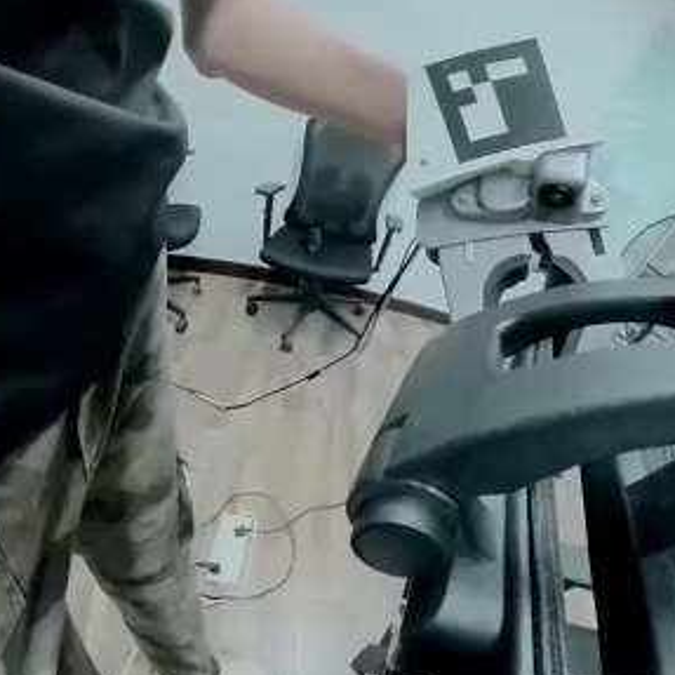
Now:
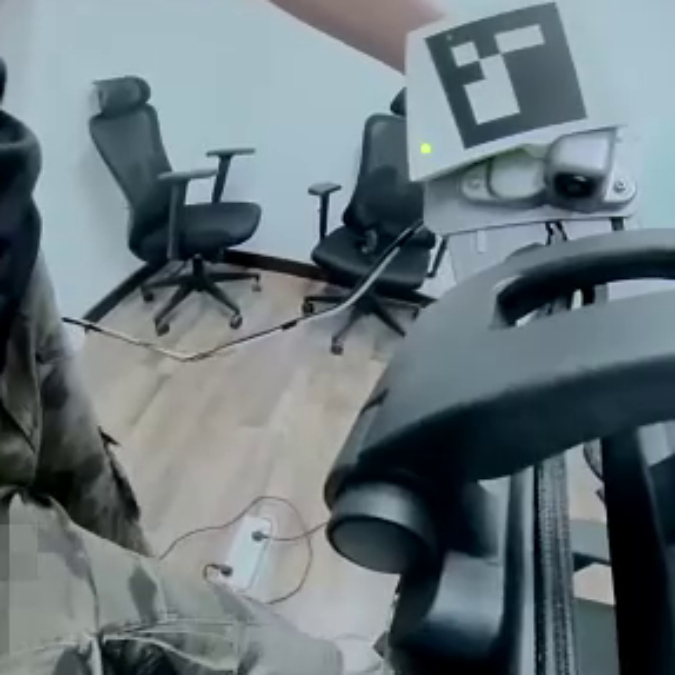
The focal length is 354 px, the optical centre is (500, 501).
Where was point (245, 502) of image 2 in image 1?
[220, 500]
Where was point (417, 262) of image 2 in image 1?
[360, 258]
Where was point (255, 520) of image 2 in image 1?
[234, 517]
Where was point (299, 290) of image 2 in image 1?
[240, 290]
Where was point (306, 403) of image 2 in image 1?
[265, 401]
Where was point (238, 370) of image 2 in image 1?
[194, 371]
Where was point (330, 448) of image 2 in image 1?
[295, 442]
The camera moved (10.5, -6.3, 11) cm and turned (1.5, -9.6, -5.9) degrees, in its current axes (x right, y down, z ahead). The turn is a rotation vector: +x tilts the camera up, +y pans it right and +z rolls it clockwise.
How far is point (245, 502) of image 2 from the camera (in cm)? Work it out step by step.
Match in image 1: (220, 500)
Lens distortion: too large to triangulate
Estimated depth ≈ 106.4 cm
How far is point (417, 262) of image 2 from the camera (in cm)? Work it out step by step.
Match in image 1: (360, 258)
Lens distortion: too large to triangulate
Estimated depth ≈ 155.3 cm
